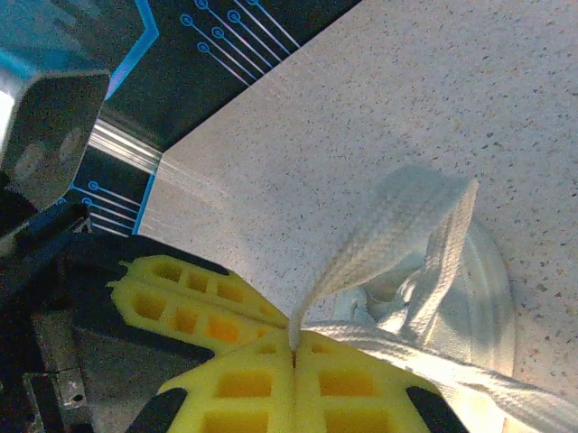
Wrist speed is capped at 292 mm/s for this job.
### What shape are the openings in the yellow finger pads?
roughly rectangular

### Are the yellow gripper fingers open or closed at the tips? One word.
closed

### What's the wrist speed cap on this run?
292 mm/s

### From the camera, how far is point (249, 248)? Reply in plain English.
Its depth is about 38.1 cm.

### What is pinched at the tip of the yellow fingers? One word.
lace

